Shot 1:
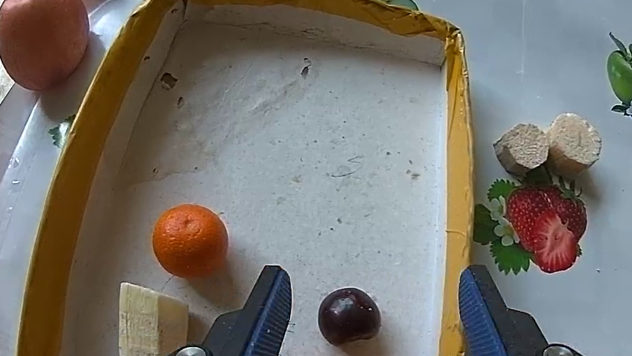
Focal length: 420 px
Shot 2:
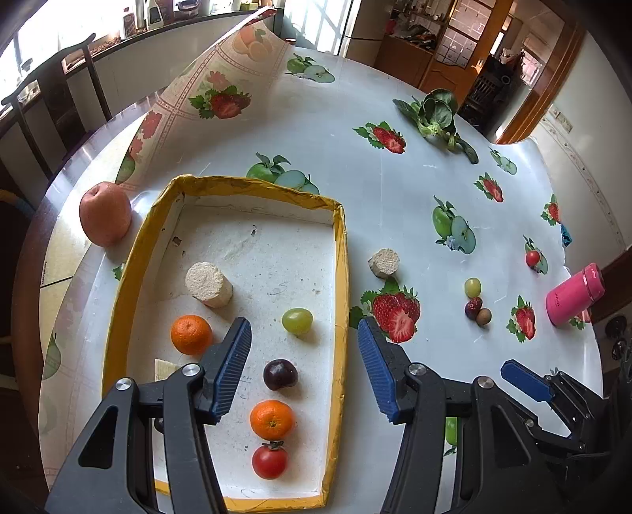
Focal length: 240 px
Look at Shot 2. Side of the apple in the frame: left.
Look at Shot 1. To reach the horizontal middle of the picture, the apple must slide right.
